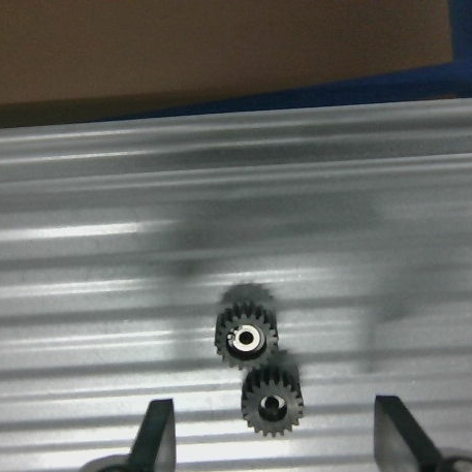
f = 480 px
From the wrist cam's point of view, where is the tray at 215,134 relative to the gripper's aim, horizontally and vertically?
(A) 2 cm to the left, 10 cm down
(B) 2 cm to the left, 10 cm up
-> B
